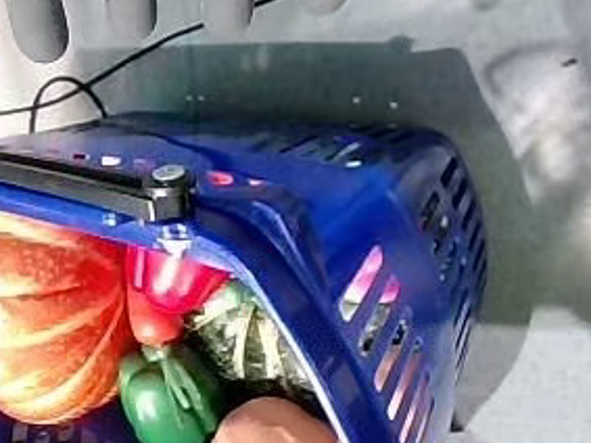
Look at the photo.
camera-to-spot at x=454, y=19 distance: 0.563 metres
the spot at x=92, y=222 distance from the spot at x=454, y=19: 0.396 metres
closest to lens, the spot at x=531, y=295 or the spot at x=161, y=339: the spot at x=161, y=339
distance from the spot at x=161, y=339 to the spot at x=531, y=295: 0.319 metres
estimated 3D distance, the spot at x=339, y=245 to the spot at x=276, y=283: 0.051 metres
